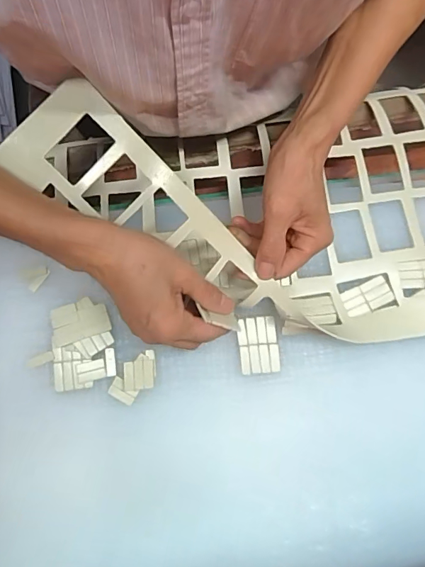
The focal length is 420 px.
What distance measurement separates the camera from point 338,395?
441mm

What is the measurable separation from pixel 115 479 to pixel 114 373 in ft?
0.321

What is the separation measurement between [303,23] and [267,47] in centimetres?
3.7

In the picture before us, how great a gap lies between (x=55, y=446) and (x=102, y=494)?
6.3 cm

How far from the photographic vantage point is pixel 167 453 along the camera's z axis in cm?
42.3

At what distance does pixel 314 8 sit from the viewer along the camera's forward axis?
0.889ft

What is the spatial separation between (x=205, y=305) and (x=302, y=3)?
23.8 cm

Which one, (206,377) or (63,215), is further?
(206,377)

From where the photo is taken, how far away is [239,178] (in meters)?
0.446

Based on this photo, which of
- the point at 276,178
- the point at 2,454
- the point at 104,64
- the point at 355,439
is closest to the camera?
the point at 104,64

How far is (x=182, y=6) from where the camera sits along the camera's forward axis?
0.246m

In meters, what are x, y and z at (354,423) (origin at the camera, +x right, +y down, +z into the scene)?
(0.141, 0.138, 0.439)

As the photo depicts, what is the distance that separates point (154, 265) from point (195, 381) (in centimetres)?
15.3

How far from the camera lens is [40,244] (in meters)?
0.321

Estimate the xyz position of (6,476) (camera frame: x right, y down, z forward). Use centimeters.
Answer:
(-19.1, 17.7, 39.5)

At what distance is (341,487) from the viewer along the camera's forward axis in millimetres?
426

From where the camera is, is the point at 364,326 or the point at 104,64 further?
the point at 364,326

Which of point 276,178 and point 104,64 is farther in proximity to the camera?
point 276,178

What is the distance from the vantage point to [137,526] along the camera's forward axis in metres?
0.403

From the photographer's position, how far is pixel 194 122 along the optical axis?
1.224 feet

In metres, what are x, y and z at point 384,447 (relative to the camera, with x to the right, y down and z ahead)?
(0.169, 0.160, 0.438)

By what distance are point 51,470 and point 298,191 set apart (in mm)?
341

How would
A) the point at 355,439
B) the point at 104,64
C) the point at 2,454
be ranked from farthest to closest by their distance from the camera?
1. the point at 355,439
2. the point at 2,454
3. the point at 104,64
